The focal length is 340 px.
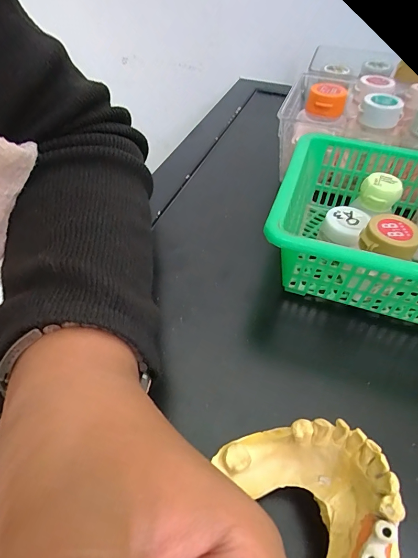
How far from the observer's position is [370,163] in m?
0.259

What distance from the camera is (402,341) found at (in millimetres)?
213

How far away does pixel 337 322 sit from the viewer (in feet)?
0.733

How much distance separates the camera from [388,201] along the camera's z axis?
0.226m

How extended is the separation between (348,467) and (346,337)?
0.344 ft

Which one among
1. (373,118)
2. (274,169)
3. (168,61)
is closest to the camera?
(373,118)

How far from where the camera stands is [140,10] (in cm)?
45.0

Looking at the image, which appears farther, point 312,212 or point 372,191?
point 312,212

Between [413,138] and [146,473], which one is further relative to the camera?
[413,138]

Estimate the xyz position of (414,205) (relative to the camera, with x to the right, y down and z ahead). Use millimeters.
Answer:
(151, -54, 252)

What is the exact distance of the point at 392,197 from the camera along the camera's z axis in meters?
0.224

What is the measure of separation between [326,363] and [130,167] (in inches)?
7.12

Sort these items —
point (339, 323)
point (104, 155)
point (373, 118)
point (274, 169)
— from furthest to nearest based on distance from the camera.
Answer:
point (274, 169) → point (373, 118) → point (339, 323) → point (104, 155)

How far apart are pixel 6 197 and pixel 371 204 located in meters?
0.222

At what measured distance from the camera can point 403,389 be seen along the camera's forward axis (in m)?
0.223

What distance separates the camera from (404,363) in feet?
0.708

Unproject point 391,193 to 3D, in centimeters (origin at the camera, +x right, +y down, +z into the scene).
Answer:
(12.0, -5.6, 22.5)

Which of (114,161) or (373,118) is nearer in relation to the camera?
(114,161)

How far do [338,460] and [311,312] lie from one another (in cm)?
10.6

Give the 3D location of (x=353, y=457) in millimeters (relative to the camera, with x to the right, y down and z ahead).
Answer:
(55, 68, 130)

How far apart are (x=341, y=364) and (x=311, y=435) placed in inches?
4.15

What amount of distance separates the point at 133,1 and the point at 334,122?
1.151 feet

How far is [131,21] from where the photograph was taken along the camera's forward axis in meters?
0.483
